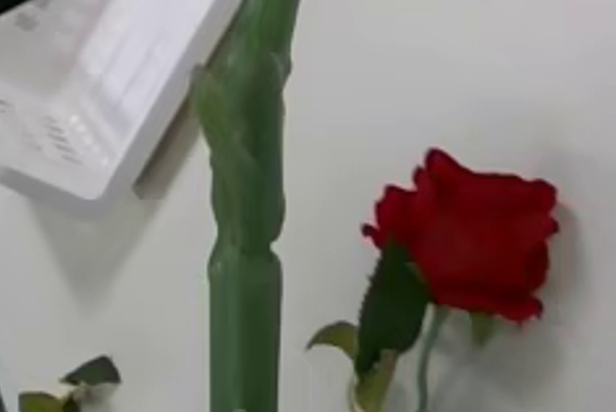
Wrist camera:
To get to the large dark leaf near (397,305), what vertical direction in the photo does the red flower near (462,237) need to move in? down
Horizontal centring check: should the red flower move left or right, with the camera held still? left
